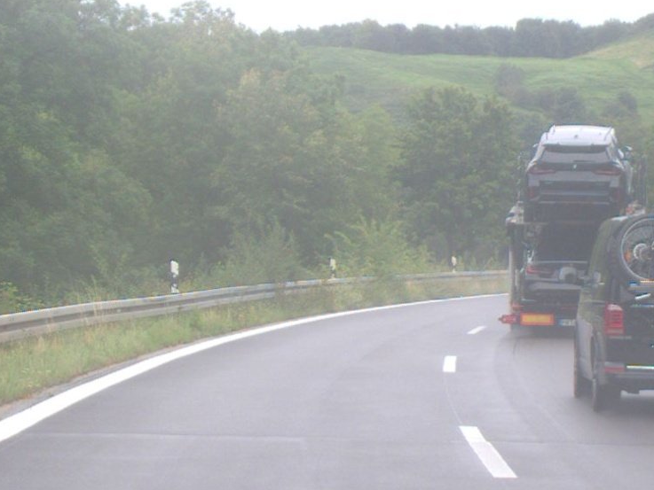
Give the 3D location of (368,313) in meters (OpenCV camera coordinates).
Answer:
(0.98, 1.59, 70.84)

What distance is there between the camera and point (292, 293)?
212 feet

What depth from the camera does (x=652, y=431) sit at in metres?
26.9

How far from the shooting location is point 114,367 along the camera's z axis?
3659cm

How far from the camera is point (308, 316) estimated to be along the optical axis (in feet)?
208

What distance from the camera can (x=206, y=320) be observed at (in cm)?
5116

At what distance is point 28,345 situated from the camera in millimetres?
33742

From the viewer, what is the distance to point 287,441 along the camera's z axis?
80.1 feet

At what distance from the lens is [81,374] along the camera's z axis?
3317cm

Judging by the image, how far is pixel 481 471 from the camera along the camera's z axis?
840 inches
